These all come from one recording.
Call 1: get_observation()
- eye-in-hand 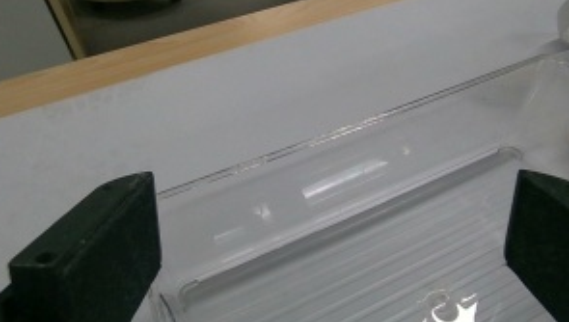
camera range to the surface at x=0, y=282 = 9.7 inches.
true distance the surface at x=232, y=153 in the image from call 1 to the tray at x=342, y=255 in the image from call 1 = 4.6 inches.
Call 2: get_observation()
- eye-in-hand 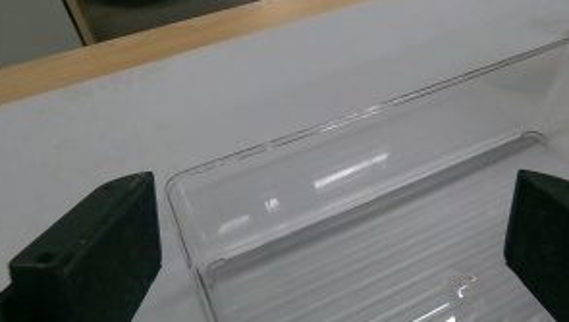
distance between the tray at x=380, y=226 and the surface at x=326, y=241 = 1.4 inches.
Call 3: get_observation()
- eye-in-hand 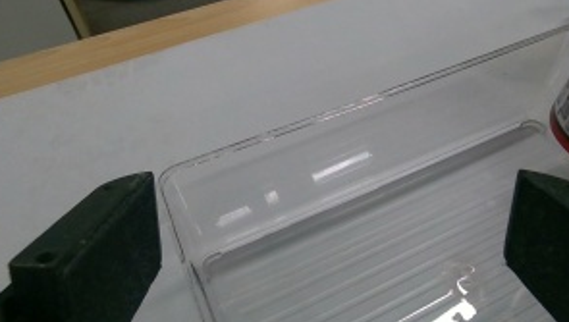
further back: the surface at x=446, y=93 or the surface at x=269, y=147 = The surface at x=446, y=93.
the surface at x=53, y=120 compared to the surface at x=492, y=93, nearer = The surface at x=492, y=93.
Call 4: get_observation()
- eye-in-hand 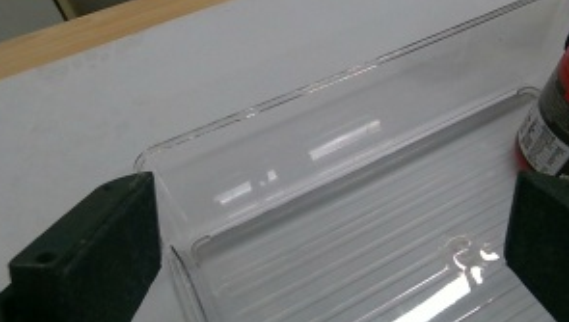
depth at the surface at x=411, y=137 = 10.5 inches.
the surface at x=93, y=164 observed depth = 10.9 inches.
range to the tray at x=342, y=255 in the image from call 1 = 9.8 inches.
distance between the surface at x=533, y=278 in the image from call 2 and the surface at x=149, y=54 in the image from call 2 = 16.0 inches.
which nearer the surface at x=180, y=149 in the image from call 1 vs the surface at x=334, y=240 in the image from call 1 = The surface at x=334, y=240 in the image from call 1.
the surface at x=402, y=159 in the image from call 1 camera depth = 11.5 inches.
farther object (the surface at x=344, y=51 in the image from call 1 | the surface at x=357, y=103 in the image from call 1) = The surface at x=344, y=51 in the image from call 1.
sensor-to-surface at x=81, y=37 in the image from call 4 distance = 15.4 inches.
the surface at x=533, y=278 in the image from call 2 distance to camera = 3.5 inches.
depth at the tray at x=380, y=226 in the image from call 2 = 10.0 inches.
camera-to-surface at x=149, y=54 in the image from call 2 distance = 16.6 inches.
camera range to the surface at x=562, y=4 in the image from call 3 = 15.9 inches.
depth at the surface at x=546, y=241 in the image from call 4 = 3.2 inches.
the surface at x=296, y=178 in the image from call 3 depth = 10.5 inches.
